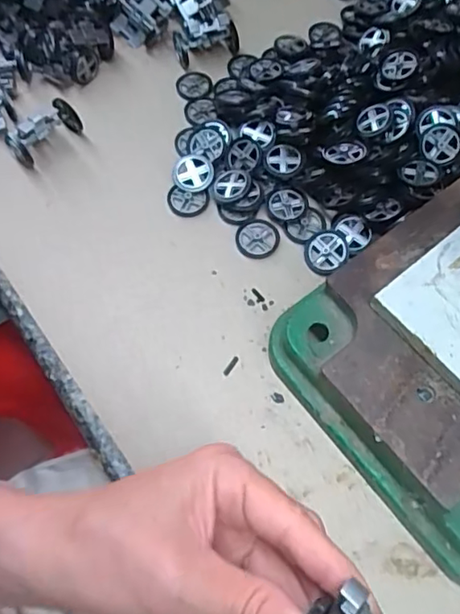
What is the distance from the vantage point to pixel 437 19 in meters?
0.400

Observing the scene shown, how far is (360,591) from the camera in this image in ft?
0.680

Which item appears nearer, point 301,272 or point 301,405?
point 301,405

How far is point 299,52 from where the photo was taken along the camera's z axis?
41.9 centimetres

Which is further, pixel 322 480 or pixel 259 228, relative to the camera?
pixel 259 228

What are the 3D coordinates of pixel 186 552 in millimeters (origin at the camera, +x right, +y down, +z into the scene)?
(-15, 86, 213)

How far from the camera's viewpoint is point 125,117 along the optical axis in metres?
0.416

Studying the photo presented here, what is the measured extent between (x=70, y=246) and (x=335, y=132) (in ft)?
0.623

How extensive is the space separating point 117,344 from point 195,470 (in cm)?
11.8

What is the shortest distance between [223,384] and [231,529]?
89 mm

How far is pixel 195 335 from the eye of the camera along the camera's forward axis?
334 mm

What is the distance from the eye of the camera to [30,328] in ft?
1.116

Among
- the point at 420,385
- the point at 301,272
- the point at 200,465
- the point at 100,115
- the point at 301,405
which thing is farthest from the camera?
the point at 100,115

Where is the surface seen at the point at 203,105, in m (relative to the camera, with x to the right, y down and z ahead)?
(-0.020, -0.152, 0.408)

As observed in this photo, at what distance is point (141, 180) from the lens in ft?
1.250

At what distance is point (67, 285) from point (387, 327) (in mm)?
192

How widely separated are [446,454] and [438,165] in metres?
0.184

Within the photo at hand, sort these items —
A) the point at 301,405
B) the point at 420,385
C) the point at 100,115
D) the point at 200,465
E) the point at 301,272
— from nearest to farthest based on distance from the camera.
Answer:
the point at 200,465 → the point at 420,385 → the point at 301,405 → the point at 301,272 → the point at 100,115

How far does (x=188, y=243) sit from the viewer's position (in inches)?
14.30

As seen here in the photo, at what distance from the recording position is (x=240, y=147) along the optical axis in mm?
376

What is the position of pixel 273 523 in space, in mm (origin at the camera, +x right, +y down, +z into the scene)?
(17, 82, 227)

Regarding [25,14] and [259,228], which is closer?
[259,228]

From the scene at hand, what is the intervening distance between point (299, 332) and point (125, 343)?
103mm
